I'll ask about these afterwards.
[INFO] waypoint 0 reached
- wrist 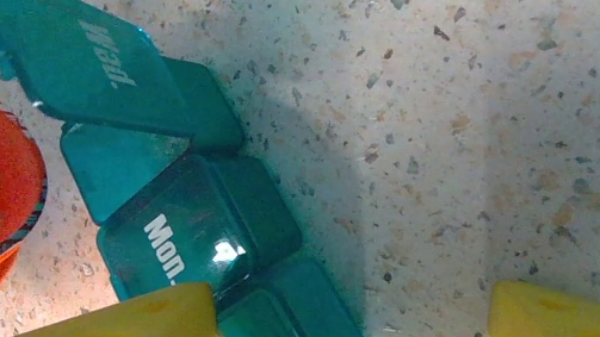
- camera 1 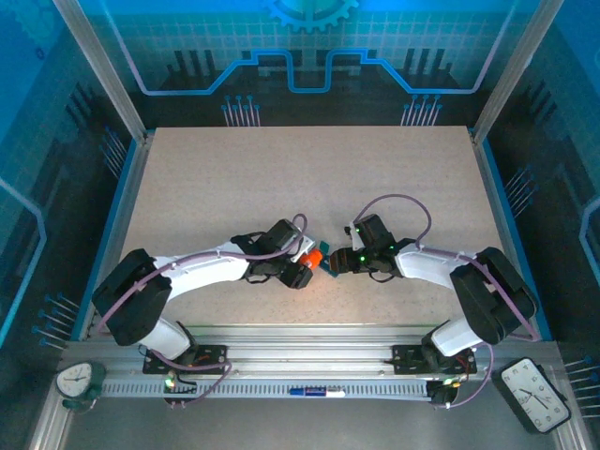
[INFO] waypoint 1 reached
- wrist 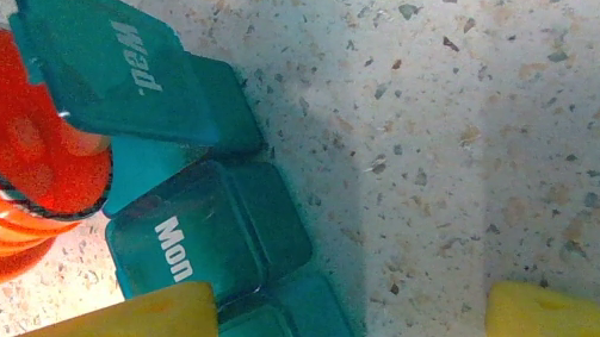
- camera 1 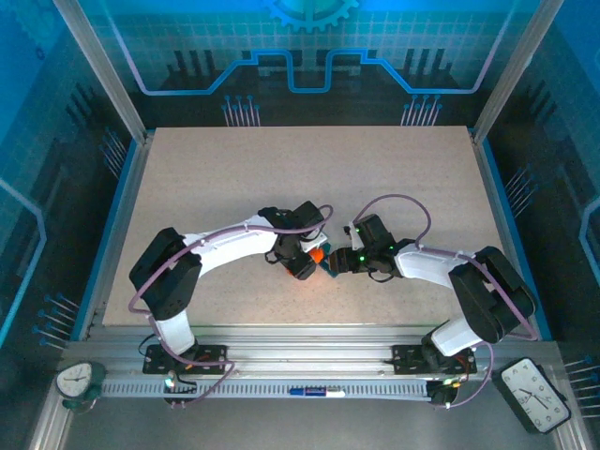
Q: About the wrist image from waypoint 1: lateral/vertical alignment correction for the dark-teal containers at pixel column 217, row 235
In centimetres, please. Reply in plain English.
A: Roughly 2.7 centimeters left and 1.1 centimeters up.
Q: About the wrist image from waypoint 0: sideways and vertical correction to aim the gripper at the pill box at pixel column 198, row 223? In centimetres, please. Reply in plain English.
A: Jog 3.2 centimeters left and 1.2 centimeters up.
